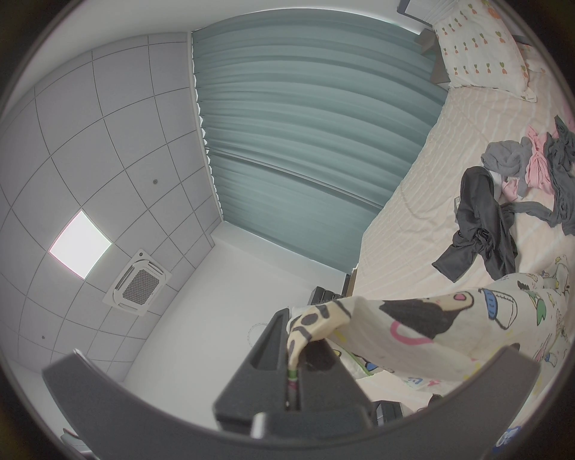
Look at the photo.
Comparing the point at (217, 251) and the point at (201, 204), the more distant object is the point at (217, 251).
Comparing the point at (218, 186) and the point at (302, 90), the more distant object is the point at (218, 186).
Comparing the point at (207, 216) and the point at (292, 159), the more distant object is the point at (207, 216).
